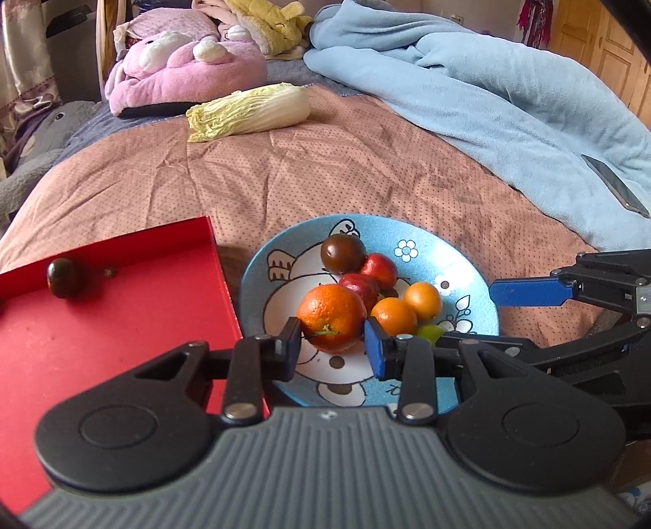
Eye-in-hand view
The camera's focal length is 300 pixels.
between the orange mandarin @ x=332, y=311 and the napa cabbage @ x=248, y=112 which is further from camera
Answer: the napa cabbage
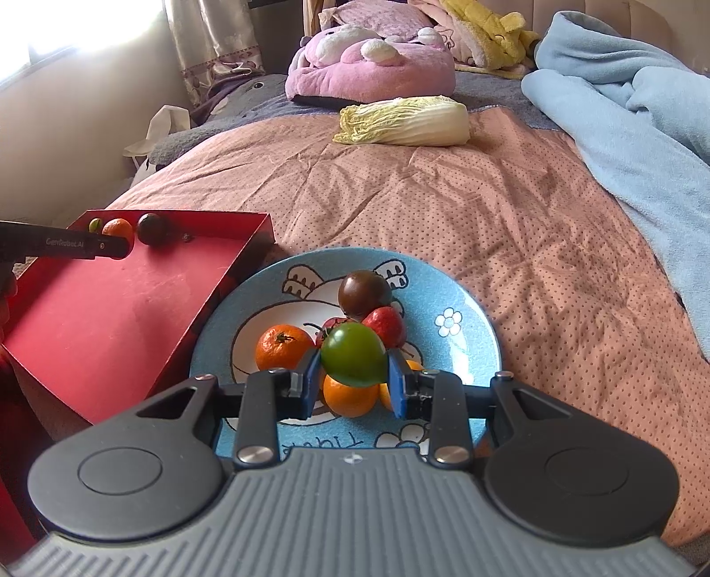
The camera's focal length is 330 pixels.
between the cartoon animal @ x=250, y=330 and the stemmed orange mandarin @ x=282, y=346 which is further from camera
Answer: the cartoon animal
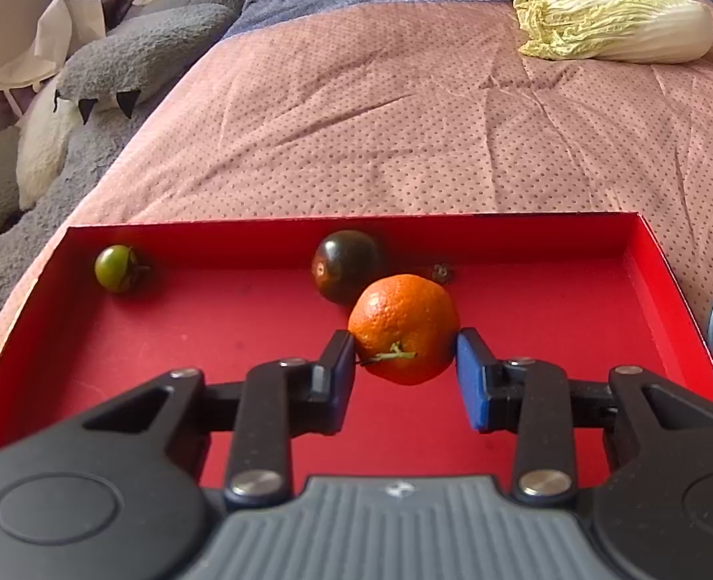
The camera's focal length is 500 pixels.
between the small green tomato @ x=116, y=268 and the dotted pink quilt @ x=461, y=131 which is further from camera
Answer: the dotted pink quilt
